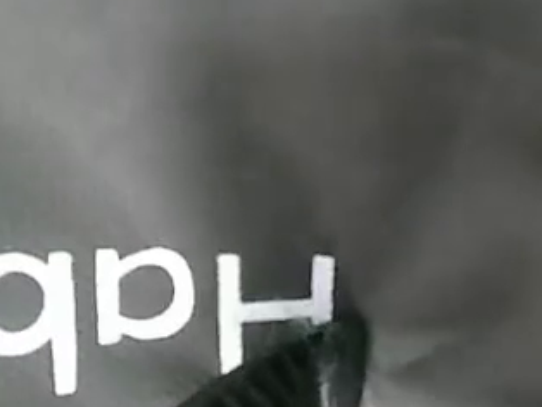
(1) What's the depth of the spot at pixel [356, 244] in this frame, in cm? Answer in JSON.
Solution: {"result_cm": 11.9}
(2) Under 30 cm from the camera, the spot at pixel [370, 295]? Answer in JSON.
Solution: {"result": true}
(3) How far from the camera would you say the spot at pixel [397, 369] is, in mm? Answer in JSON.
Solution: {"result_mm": 122}
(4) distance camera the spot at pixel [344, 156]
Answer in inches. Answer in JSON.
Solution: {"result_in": 4.5}
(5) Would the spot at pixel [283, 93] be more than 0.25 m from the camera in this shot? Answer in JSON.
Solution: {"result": false}
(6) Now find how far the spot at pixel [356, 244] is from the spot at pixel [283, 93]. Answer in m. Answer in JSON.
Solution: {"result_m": 0.025}
